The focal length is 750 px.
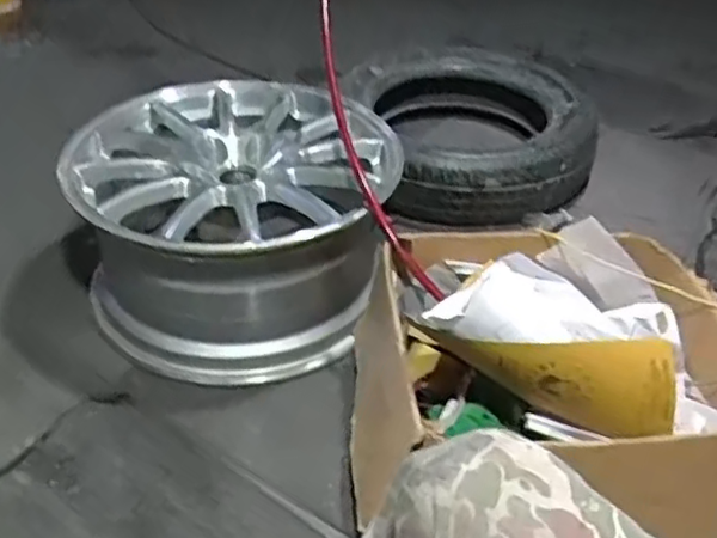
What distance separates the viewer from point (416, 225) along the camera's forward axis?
136.5 cm

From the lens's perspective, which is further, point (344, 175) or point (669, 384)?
point (344, 175)

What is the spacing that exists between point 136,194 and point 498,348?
1.821 feet

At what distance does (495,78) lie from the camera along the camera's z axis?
159.8 centimetres

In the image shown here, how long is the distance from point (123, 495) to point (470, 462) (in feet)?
1.98

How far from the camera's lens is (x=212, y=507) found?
0.88m

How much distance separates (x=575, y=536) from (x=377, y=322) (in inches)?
24.63

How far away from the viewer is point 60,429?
966 millimetres

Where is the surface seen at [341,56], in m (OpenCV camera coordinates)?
(-0.064, -0.787, 2.788)

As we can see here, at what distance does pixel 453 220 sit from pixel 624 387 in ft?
2.17

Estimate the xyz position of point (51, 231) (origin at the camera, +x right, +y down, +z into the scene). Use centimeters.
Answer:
(-85.9, -10.6, 210.6)

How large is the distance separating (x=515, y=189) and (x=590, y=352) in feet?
2.09

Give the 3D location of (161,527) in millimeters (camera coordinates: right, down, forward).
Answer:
(-229, 301, 874)

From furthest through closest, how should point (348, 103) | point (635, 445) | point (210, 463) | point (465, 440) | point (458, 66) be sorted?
point (458, 66), point (348, 103), point (210, 463), point (635, 445), point (465, 440)

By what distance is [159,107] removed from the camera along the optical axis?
1219mm

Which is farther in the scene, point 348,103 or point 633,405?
point 348,103

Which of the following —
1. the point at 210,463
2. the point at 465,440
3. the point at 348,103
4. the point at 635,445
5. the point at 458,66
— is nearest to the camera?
the point at 465,440

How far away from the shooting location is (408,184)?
4.307 ft

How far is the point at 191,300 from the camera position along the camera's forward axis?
105.2 centimetres

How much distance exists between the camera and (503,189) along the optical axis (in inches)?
52.17

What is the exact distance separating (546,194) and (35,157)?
1.49 meters

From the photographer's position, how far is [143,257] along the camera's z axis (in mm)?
1029
